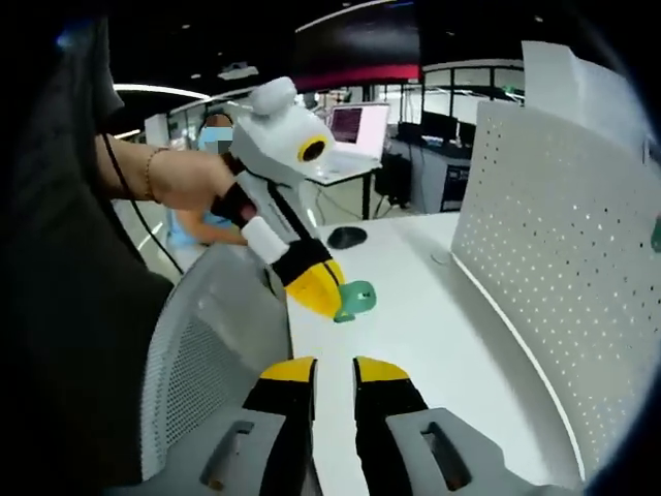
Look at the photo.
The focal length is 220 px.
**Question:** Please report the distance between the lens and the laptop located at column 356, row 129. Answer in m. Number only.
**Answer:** 0.765

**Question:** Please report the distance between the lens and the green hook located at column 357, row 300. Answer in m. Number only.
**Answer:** 0.162

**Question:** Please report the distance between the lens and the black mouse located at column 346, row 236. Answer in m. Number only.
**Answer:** 0.534

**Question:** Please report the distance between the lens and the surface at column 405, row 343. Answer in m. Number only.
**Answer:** 0.316

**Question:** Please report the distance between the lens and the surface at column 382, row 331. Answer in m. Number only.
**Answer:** 0.339

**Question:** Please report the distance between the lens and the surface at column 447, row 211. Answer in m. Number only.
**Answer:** 2.342

